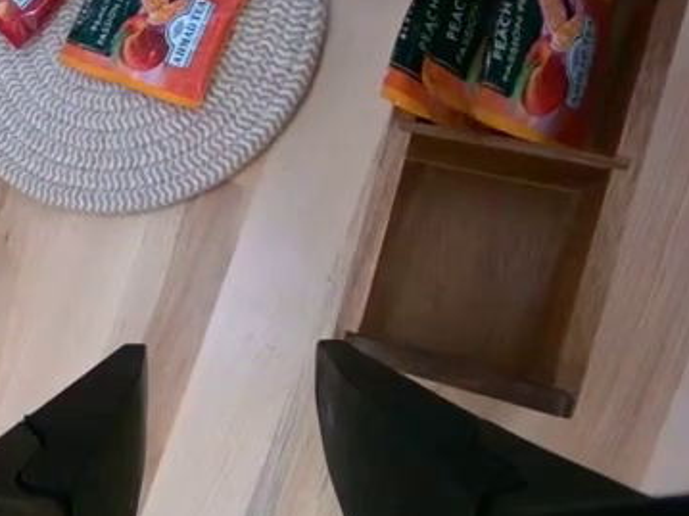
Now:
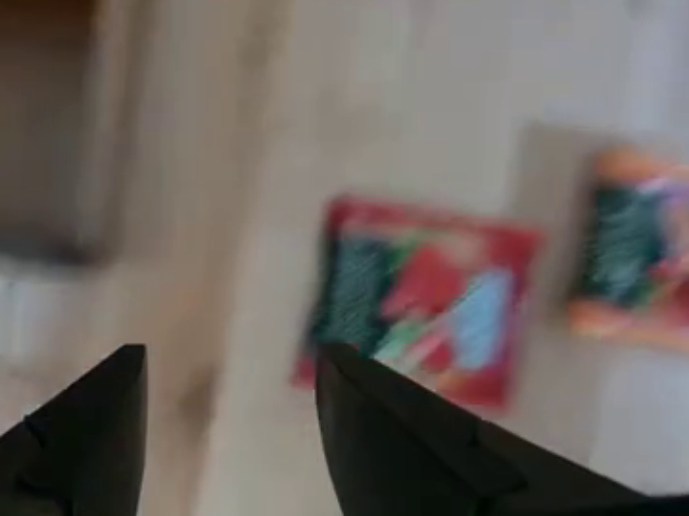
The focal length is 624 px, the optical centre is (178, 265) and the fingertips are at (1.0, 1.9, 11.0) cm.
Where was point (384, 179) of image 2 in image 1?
out of view
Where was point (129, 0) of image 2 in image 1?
[626, 183]
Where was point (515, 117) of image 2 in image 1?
out of view
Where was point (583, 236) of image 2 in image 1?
out of view
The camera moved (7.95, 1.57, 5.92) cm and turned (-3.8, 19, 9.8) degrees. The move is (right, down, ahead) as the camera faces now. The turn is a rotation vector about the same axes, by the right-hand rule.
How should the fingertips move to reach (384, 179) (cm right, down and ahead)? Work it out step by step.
Same point in image 1: out of view, so can't triangulate
Estimated depth ≈ 21.6 cm
Right of the camera = (x − centre x) × depth ÷ focal length = (384 − 178) × 21.6 ÷ 624 = 7.1 cm
Down from the camera = (y − centre y) × depth ÷ focal length = (179 − 265) × 21.6 ÷ 624 = -3.0 cm
From the fingertips = (right, down, depth) − fingertips = (7.1, -3.0, 21.6) − (1.0, 1.9, 11.0) = (6.1, -4.9, 10.6) cm
Between the fingers? no
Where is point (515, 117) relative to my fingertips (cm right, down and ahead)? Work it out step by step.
Same point in image 1: out of view, so can't triangulate
Estimated depth ≈ 21.6 cm
Right of the camera ≈ 11.8 cm
Down from the camera ≈ -5.2 cm
From the fingertips = (right, down, depth) − fingertips = (11.8, -5.2, 21.6) − (1.0, 1.9, 11.0) = (10.8, -7.1, 10.6) cm
Between the fingers? no
